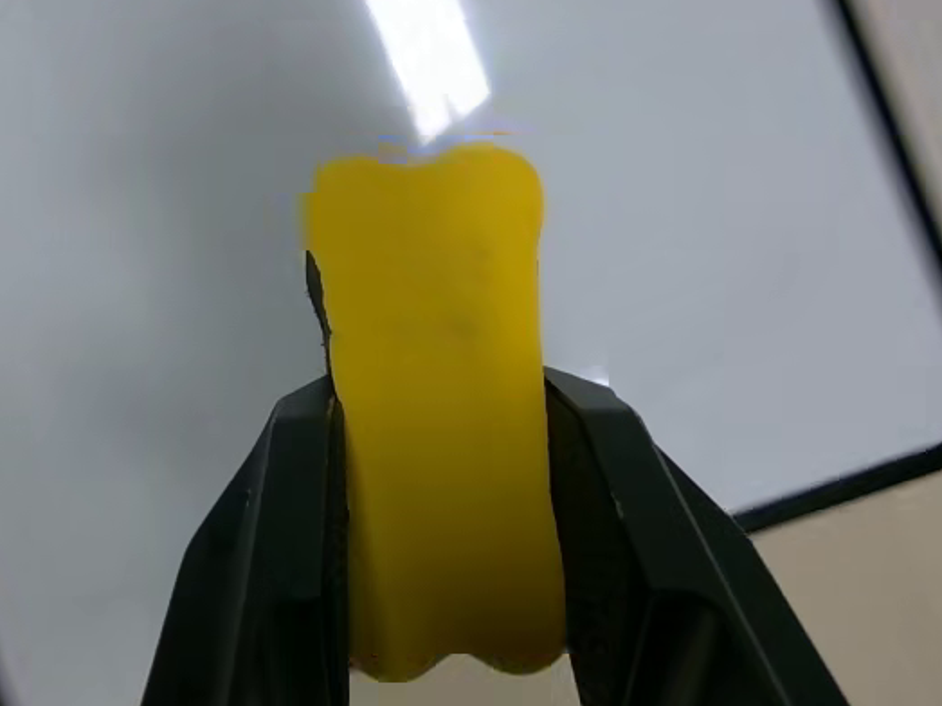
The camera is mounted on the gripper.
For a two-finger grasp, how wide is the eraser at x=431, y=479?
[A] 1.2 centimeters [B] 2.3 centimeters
B
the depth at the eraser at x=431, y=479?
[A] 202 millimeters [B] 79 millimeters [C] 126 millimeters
B
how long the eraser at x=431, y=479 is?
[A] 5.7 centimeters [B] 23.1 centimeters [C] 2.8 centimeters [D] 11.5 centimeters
A
